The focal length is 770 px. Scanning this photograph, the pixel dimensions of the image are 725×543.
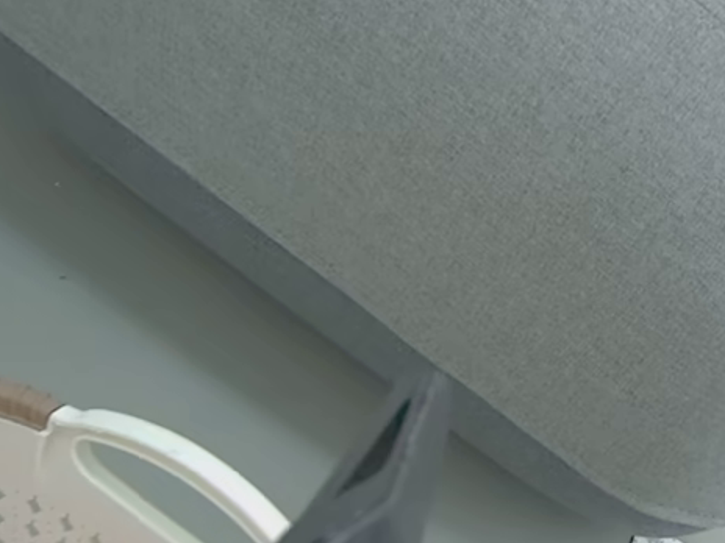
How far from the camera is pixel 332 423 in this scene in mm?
475

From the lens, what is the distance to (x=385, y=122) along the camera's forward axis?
1.203ft

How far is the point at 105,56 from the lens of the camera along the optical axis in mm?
451

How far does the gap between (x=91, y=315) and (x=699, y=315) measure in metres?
0.34

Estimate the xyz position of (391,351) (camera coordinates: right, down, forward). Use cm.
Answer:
(1.6, 4.4, 43.1)

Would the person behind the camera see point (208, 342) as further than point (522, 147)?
Yes

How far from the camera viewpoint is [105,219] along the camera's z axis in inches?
21.36

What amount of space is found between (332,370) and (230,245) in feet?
0.31

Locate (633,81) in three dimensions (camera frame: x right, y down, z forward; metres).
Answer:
(0.109, -0.080, 0.307)

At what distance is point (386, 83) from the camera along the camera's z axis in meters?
0.36

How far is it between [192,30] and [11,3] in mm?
121

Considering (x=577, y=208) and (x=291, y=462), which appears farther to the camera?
(x=291, y=462)

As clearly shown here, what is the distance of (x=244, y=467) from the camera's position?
0.44 metres

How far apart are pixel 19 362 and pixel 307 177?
184 mm

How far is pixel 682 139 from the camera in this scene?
0.983ft

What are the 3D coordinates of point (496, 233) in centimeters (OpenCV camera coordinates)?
(6.0, -1.8, 35.3)

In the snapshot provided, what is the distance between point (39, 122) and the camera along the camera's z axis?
1.927ft

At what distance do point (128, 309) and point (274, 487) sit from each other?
0.14 metres

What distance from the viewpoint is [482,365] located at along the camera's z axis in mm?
388

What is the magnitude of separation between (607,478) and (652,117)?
0.18 m
